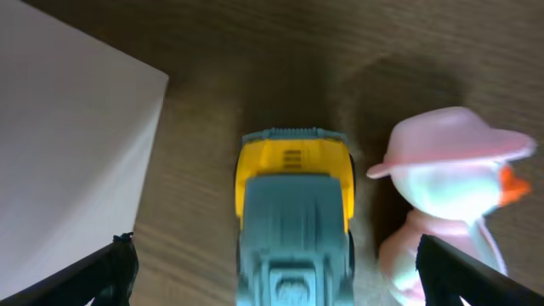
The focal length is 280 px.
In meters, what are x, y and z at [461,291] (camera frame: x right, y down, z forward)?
(0.051, 0.037, 0.073)

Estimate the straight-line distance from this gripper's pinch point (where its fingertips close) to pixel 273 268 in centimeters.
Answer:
1.5

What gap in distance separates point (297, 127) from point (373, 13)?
0.082m

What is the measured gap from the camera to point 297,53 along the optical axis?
16.9cm

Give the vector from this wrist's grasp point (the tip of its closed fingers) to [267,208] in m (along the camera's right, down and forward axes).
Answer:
(-0.001, -0.013, 0.012)

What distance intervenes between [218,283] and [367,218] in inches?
4.12

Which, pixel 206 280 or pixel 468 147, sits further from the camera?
pixel 206 280

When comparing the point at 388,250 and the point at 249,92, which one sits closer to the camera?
the point at 388,250

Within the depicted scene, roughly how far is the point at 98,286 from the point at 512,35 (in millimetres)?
228

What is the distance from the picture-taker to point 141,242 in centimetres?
18.5

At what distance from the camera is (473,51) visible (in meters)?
0.159

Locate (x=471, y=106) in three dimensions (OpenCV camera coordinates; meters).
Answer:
(0.118, -0.026, 0.160)

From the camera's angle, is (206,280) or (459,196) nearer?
(459,196)

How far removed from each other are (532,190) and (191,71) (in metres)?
0.216

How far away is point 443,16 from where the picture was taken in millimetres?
160

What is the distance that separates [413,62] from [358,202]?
90 mm

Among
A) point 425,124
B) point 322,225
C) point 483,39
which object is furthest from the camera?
point 483,39

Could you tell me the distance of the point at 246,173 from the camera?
4.72 inches

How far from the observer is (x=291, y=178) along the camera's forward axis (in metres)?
0.108

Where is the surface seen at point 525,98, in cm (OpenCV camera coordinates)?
(14.7, -3.1, 15.7)

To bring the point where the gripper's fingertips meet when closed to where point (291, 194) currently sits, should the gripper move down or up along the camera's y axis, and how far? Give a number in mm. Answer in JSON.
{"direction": "up", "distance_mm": 19}

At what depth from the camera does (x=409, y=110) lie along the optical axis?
163 millimetres

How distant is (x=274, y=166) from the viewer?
4.59 inches

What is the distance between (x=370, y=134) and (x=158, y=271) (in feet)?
0.539

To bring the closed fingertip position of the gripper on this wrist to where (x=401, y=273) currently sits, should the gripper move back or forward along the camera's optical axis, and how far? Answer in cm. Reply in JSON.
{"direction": "forward", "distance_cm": 3.3}

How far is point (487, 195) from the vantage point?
0.114 meters

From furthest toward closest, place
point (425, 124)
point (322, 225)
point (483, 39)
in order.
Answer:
point (483, 39) → point (425, 124) → point (322, 225)
